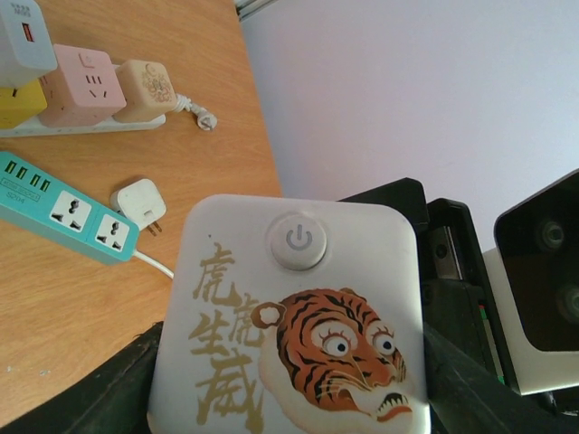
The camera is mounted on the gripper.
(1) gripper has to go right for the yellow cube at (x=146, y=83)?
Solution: No
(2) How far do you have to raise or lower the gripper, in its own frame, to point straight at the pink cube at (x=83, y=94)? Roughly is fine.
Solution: 1in up
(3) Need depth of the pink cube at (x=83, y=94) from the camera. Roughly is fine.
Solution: Roughly 13in
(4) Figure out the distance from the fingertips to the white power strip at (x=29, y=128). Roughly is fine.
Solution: Roughly 15in
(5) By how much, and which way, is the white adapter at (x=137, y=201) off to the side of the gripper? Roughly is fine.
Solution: 8in left
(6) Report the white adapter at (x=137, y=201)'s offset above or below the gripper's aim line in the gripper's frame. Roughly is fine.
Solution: 4in down
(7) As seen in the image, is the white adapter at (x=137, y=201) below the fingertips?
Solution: No
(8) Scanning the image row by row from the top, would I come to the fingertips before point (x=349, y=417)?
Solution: Yes
